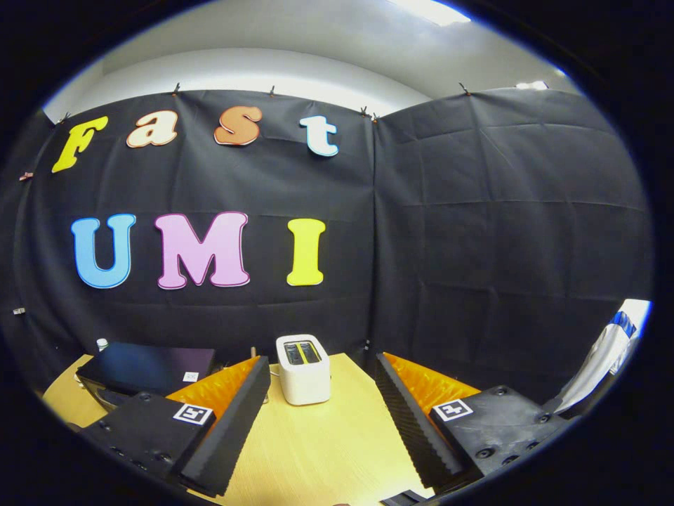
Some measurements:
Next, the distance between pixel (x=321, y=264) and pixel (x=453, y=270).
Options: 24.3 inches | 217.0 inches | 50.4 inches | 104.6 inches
24.3 inches
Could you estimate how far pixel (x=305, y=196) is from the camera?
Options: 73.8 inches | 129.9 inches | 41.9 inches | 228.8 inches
41.9 inches
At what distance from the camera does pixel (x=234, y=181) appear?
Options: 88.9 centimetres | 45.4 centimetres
88.9 centimetres
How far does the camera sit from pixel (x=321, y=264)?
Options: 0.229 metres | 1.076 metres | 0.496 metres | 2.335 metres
1.076 metres
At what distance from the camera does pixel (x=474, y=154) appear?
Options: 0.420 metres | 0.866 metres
0.866 metres
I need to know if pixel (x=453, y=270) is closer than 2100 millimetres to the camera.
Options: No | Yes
Yes
